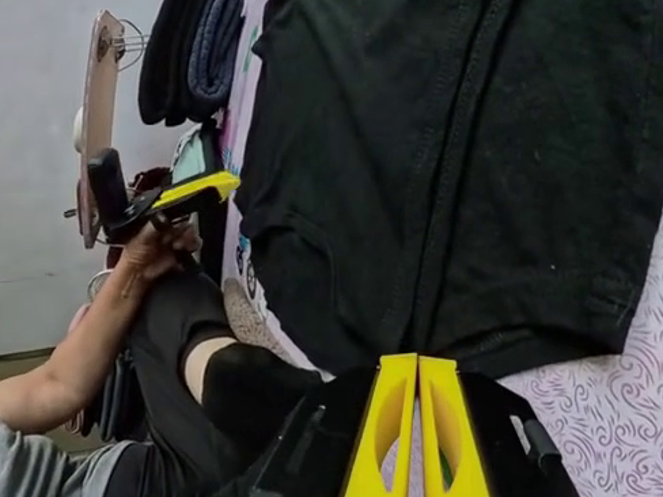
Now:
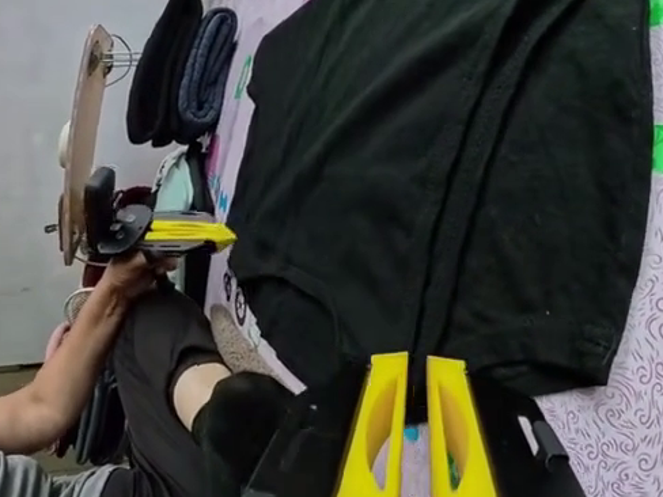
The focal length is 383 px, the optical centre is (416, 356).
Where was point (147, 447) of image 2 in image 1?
[161, 423]
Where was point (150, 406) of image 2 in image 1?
[164, 383]
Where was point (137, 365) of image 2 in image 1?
[151, 343]
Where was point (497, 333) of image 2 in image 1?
[495, 291]
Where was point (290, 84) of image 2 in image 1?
[291, 38]
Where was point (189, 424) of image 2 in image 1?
[199, 398]
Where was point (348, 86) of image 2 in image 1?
[341, 39]
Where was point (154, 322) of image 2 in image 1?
[168, 299]
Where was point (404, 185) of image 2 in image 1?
[394, 132]
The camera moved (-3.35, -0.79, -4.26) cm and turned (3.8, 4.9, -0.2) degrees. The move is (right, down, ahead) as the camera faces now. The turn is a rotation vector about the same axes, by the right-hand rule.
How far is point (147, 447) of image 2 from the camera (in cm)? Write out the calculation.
Same point in image 1: (161, 423)
Lens distortion: too large to triangulate
Depth ≈ 78.2 cm
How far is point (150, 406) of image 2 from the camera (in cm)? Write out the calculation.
Same point in image 1: (164, 383)
Lens distortion: too large to triangulate
Depth ≈ 77.7 cm
